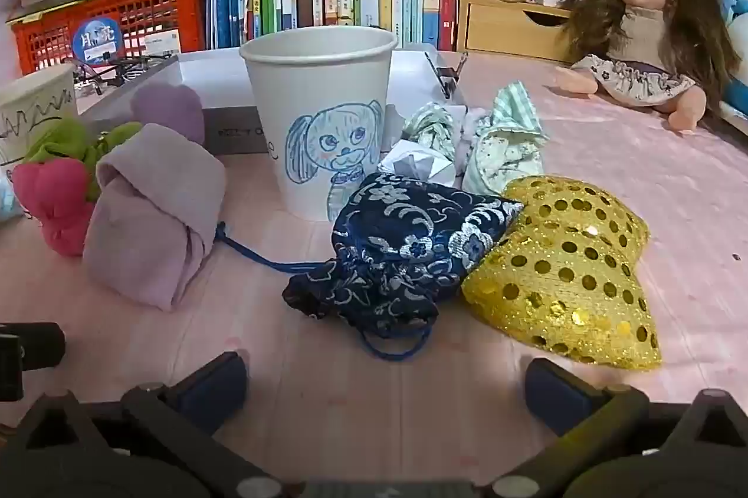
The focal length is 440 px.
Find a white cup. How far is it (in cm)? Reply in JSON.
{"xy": [320, 81], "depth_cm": 17.3}
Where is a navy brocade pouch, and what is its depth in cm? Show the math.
Location: (405, 238)
Edge pixels: (342, 208), (456, 292)
Apparent size = sqrt((456 - 342)**2 + (292 - 208)**2) = 142 px
Physical size ~ 5.8 cm
Distance = focal length * physical size / apparent size = 440 * 5.8 / 142 = 18.0 cm
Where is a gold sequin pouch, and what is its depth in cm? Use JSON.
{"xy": [559, 283], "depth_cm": 14.9}
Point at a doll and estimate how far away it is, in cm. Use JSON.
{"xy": [648, 36], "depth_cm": 39.6}
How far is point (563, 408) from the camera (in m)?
0.10
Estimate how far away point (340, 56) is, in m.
0.17
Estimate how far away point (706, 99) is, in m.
0.36
